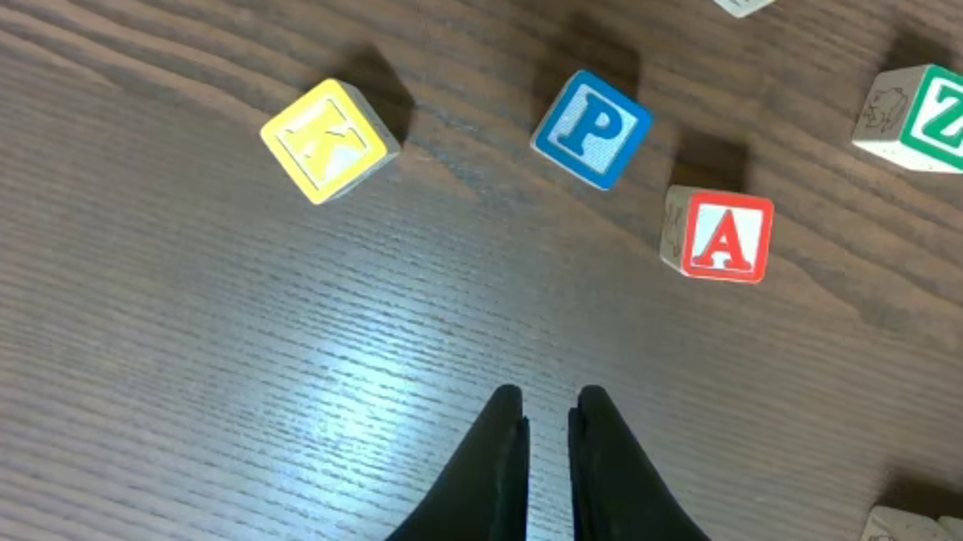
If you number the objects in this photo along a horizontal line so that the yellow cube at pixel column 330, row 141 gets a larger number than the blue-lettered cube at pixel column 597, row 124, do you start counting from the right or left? right
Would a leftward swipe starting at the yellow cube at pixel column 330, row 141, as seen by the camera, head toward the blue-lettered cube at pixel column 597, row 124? no
